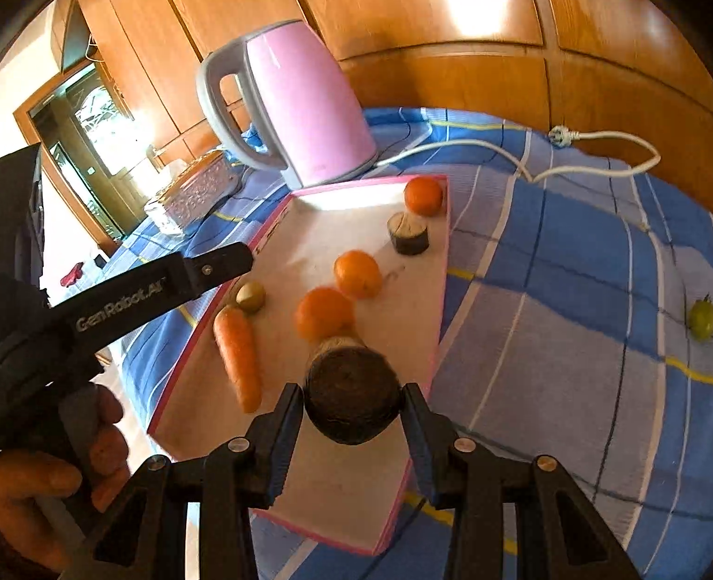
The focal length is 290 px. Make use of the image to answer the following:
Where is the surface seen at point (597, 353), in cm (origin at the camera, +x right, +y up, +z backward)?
(16.3, -3.9, -14.0)

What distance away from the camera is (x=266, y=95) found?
268 millimetres

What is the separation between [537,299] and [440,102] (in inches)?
14.69

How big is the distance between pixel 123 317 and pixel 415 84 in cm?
49.7

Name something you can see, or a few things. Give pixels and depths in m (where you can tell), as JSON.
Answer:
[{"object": "pink-rimmed tray", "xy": [439, 286]}, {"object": "green fruit", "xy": [702, 318]}, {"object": "carrot", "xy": [238, 357], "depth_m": 0.187}, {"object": "dark brown round fruit", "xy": [353, 399], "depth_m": 0.100}, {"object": "orange", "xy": [325, 314], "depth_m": 0.177}, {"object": "pink kettle", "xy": [287, 100], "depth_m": 0.275}]

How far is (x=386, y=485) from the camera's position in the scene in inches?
4.95

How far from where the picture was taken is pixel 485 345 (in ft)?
0.56

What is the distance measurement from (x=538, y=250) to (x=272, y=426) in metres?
0.23

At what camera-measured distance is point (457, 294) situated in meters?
0.20

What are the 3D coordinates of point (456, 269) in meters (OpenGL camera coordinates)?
(0.078, 0.017, -0.217)

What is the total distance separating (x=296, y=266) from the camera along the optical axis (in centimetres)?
26.9

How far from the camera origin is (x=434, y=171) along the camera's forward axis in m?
0.31

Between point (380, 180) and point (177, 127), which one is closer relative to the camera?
point (380, 180)

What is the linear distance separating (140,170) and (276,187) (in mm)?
3447

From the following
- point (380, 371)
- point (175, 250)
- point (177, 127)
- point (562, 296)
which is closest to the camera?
point (380, 371)

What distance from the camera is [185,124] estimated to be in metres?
0.76

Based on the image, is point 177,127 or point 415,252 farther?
point 177,127

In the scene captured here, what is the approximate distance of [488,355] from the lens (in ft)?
0.54
